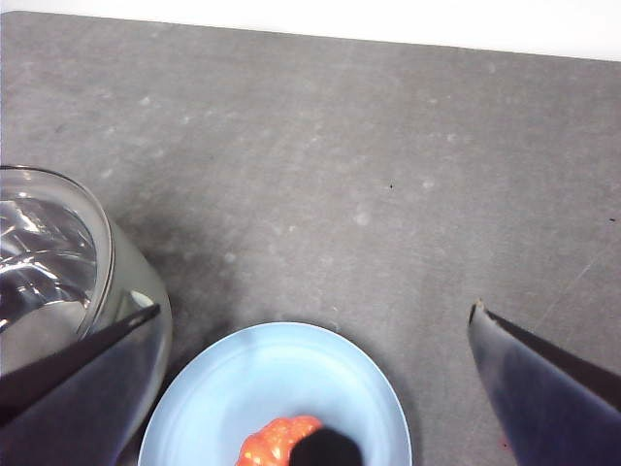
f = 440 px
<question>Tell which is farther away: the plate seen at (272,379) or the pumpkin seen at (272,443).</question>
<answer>In this photo, of the plate seen at (272,379) and the pumpkin seen at (272,443), the more distant one is the plate.</answer>
